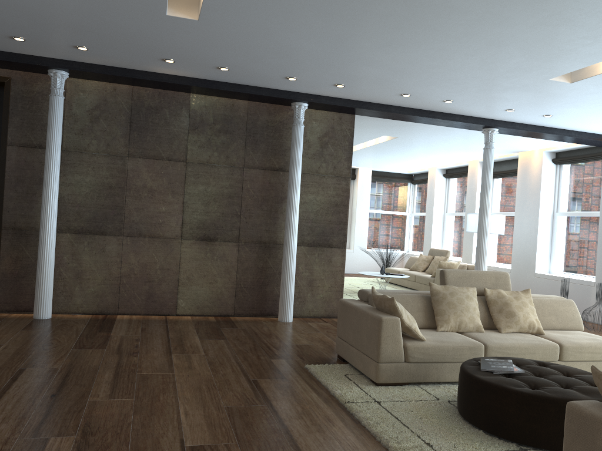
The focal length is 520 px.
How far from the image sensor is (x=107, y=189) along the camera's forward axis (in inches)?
256

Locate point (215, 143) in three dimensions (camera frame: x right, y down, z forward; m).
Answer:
(-1.13, -1.08, 6.86)

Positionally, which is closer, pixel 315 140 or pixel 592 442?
pixel 592 442

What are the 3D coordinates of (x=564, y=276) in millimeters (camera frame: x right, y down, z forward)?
(4761, 920, 9436)

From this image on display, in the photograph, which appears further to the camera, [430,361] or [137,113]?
[137,113]

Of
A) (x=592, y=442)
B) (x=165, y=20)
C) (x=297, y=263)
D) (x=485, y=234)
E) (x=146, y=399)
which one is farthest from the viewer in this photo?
(x=485, y=234)

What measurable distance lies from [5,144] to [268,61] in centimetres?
332

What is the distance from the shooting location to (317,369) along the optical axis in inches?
183

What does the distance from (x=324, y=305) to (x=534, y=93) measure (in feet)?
12.4

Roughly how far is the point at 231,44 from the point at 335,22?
1209mm

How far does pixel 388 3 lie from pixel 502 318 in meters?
3.07

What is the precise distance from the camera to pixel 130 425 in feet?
10.4

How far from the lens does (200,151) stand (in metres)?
6.82

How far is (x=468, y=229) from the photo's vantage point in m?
9.98

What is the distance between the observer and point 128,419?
10.7 feet

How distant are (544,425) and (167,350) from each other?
3334 millimetres

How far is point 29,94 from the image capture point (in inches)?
246

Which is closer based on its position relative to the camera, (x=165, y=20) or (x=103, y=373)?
(x=103, y=373)

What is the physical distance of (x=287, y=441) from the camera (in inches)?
122

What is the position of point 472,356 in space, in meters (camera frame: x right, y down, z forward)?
(1.47, 1.12, 4.46)

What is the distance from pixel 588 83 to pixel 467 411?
3.92m

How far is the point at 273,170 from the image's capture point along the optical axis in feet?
23.3

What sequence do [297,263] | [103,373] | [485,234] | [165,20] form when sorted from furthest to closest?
[485,234]
[297,263]
[165,20]
[103,373]
